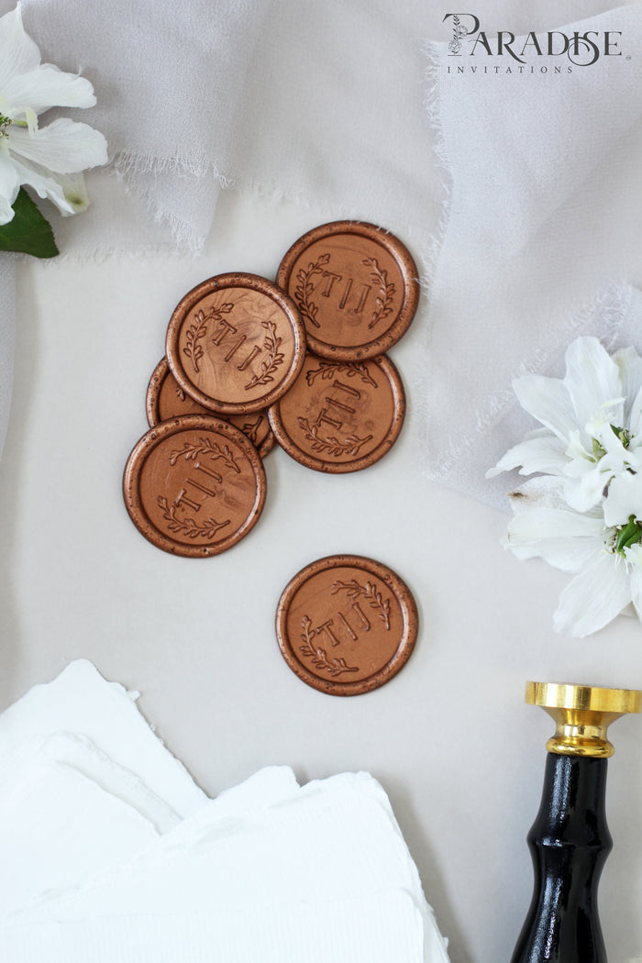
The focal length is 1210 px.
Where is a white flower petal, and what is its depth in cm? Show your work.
Position in the image: (556, 537)
Edge pixels: (507, 532), (603, 543)
Span in pixels = sqrt((603 - 507)**2 + (543 - 532)**2) = 97 px
True span ~ 1.9 cm
Depth = focal length * true span / span in pixels = 1210 * 1.9 / 97 = 23.7 cm
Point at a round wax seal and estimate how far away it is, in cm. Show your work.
Position in the image: (194, 485)
Edge pixels: (122, 485), (265, 486)
Span in pixels = sqrt((265 - 122)**2 + (486 - 485)**2) = 143 px
True span ~ 2.9 cm
Depth = focal length * true span / span in pixels = 1210 * 2.9 / 143 = 24.5 cm
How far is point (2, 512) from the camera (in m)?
0.246
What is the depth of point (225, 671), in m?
0.246
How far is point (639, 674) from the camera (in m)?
0.252
